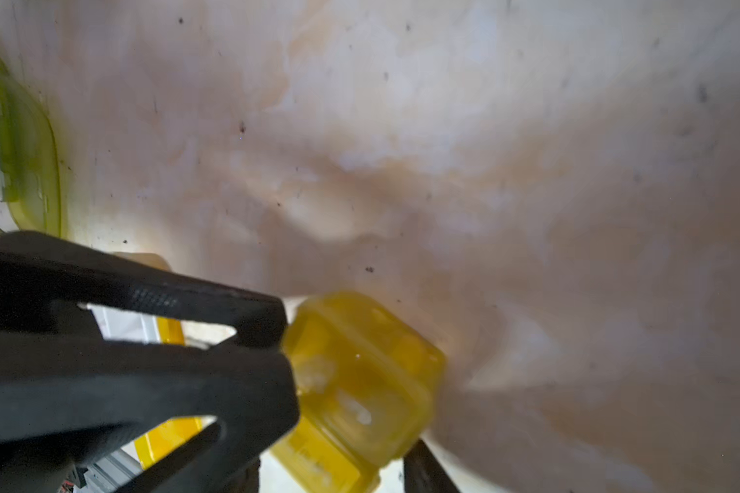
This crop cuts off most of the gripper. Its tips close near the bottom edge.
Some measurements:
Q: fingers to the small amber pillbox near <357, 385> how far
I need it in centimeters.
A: 2.7 cm
